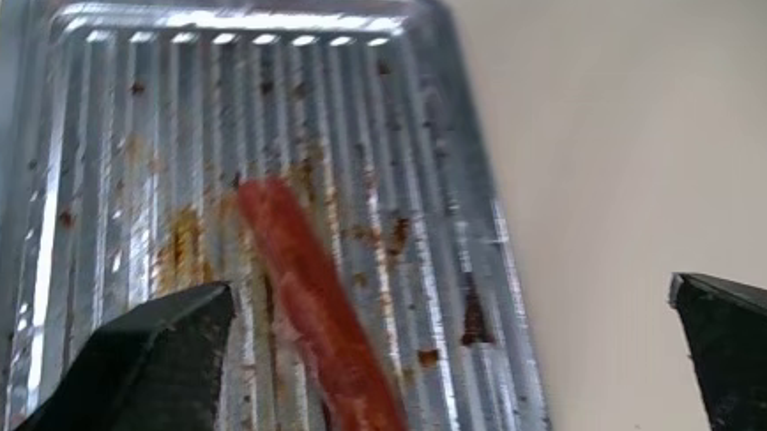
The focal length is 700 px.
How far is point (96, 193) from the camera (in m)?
0.190
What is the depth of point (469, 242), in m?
0.206
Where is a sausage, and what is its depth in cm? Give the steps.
Position in the image: (329, 340)
Edges: (303, 357), (365, 331)
Span in the image = sqrt((365 - 303)**2 + (357 - 331)**2) = 67 px
Real span ~ 1.7 cm
Depth = focal length * real span / span in the image = 700 * 1.7 / 67 = 17.8 cm
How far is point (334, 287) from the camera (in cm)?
18.6
